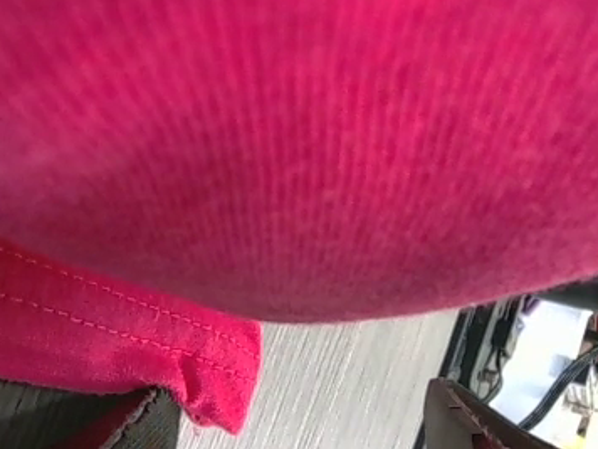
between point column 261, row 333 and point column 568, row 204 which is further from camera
point column 261, row 333
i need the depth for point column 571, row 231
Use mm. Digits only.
73
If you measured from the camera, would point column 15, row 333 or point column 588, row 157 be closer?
point column 588, row 157
